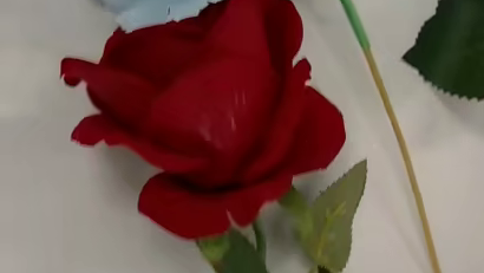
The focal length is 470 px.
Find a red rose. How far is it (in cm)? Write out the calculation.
Position in the image: (224, 110)
Opposite edges: (164, 25), (248, 223)
Size in the image = √((248 − 164)² + (223 − 25)²) = 215 px
Actual size ≈ 6.9 cm
Distance = focal length × actual size ÷ size in the image = 470 × 6.9 ÷ 215 = 15.1 cm
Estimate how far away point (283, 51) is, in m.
0.155
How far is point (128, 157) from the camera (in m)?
0.190
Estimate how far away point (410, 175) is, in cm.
24.6
